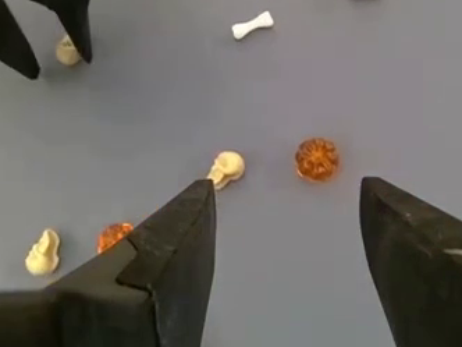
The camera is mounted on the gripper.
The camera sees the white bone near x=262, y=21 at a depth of 0.270 meters.
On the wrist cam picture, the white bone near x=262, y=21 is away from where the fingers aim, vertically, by 0.019 meters up.
